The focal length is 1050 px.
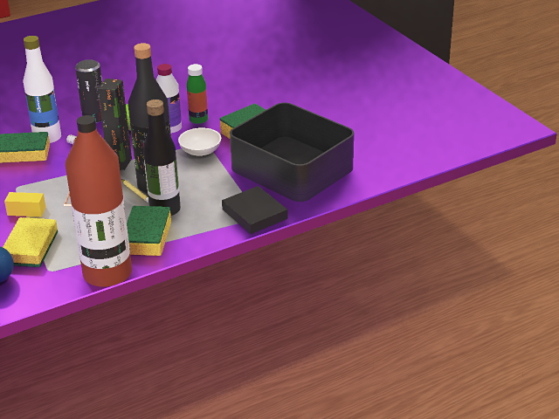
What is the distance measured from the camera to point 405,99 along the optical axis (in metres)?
2.372

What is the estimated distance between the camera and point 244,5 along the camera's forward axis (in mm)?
2814

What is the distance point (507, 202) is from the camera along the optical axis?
3.130 meters

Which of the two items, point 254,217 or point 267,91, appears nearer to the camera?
point 254,217

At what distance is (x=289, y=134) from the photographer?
2.238 meters

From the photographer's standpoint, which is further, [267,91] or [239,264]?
[239,264]

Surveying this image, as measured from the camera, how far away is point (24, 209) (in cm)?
201.3

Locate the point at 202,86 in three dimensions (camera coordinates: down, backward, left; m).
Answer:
(-0.263, -2.257, 0.166)

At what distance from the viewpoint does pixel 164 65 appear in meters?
2.217

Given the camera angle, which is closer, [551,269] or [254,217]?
[254,217]

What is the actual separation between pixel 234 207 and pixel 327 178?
0.669ft

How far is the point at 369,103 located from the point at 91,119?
0.838 meters

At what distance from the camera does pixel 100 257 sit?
1804mm

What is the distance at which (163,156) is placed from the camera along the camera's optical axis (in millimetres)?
1936

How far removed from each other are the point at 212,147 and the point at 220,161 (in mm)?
33

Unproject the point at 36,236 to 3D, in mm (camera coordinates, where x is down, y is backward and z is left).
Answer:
(50, -1917, 444)

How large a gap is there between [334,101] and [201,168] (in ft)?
1.297
